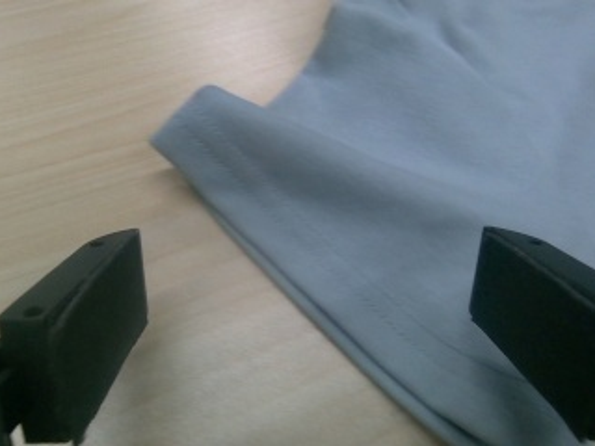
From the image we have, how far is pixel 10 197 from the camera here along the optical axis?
11.9 cm

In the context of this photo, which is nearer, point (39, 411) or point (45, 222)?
point (39, 411)

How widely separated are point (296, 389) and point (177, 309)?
0.124 feet

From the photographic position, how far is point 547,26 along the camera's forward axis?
20.1 cm

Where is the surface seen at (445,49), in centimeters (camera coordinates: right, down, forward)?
(6.5, -7.7, 18.2)

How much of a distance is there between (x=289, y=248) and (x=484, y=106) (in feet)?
0.34

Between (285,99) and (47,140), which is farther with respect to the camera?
(285,99)

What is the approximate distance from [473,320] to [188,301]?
76 mm

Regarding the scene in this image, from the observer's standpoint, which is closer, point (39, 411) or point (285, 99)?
point (39, 411)

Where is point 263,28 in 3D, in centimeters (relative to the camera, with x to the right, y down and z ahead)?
(-1.5, -8.6, 17.6)

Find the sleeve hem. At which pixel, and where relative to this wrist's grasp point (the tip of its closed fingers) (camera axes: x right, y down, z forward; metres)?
[285, 231], offset (-0.006, -0.004, 0.012)

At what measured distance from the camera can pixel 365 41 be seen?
0.18m

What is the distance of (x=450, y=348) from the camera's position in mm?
113

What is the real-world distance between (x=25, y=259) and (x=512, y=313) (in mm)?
124

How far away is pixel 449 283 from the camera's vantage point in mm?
123

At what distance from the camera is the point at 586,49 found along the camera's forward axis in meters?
0.19

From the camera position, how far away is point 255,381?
0.10 metres

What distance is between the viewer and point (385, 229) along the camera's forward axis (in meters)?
0.13
